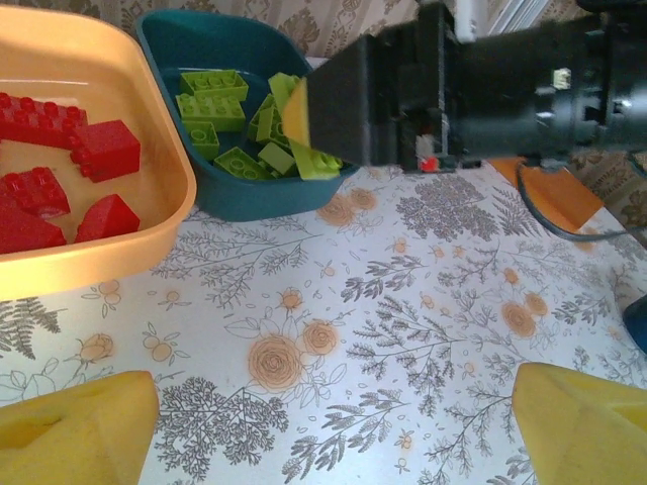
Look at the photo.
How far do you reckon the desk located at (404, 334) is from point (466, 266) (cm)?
12.7 centimeters
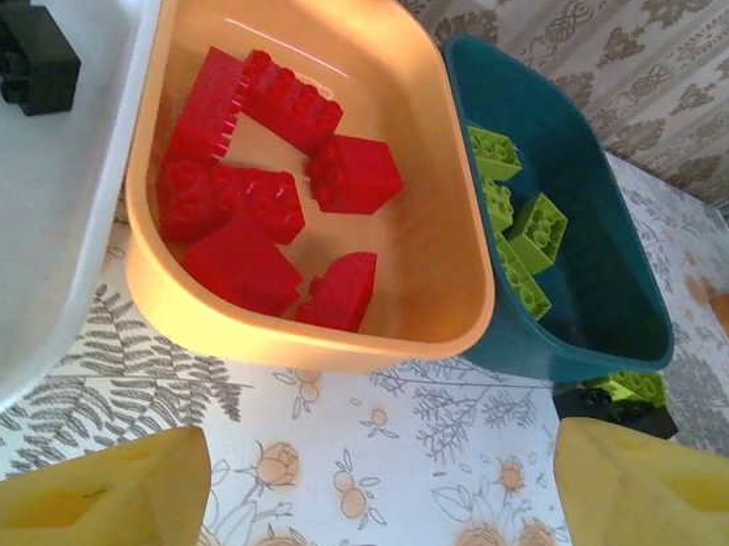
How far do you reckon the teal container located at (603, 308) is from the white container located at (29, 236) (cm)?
34.4 centimeters
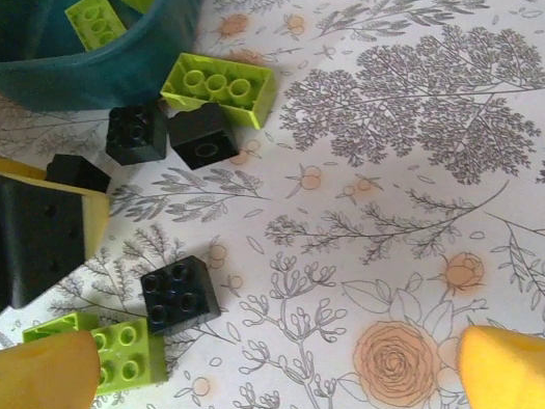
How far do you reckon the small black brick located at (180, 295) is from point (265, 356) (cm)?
5.3 centimeters
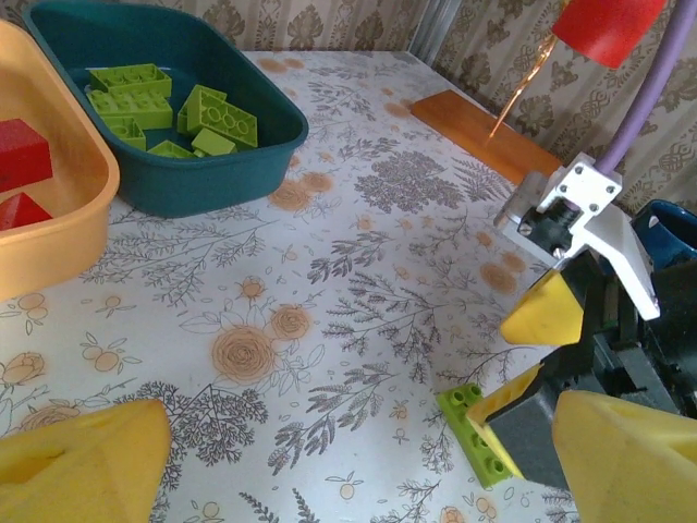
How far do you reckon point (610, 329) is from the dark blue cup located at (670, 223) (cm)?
38.7 centimeters
